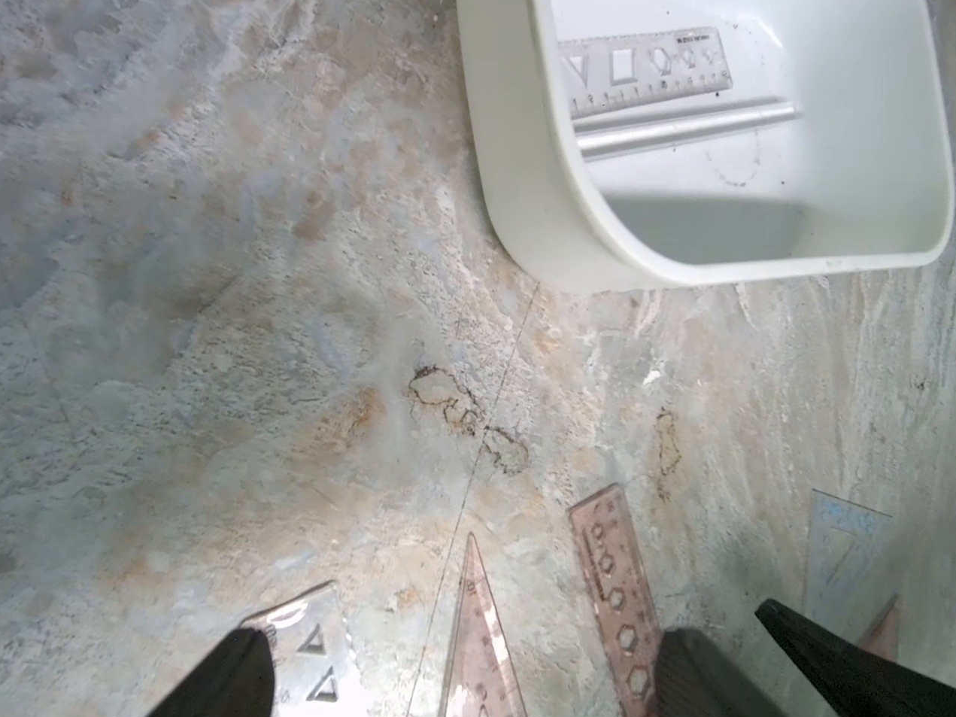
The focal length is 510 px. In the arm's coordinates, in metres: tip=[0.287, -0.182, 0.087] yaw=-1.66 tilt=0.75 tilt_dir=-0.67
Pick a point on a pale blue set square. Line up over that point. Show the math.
Pale blue set square: at (840, 515)
Where the gripper would land: (354, 565)
Error right in the picture ≈ 0.282 m
Error up in the picture ≈ -0.002 m
Picture right, in the arm's axes = (cos(yaw), sin(yaw)) = (cos(-1.66), sin(-1.66)) = (-0.089, -0.996)
Picture up, in the arm's axes = (-sin(yaw), cos(yaw)) = (0.996, -0.089)
Move = error right × picture right + error up × picture up = 0.282 × (-0.089, -0.996) + (-0.002) × (0.996, -0.089) = (-0.027, -0.281) m
New position = tip + move = (0.287, -0.182) + (-0.027, -0.281) = (0.260, -0.463) m
Distance to move = √((-0.027)² + (-0.281)²) = 0.282 m
Lined up before the move (within 0.02 m)? 0.282 ≥ 0.02, so no
